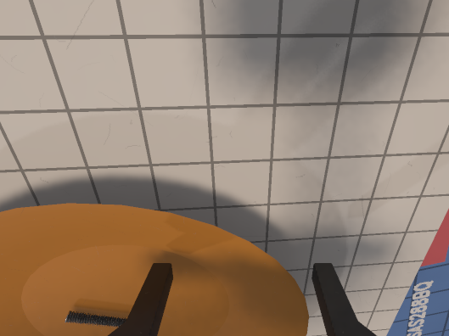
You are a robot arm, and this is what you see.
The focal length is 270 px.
left-right and up-down from the gripper's centerline to the bolt: 85 mm left / 42 mm down
fingertip distance (the plate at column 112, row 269): 70 mm
the surface at column 238, row 130 distance along gripper axis: 8 mm
claw alignment to the surface at column 238, row 130: 1 mm left / 72 mm up
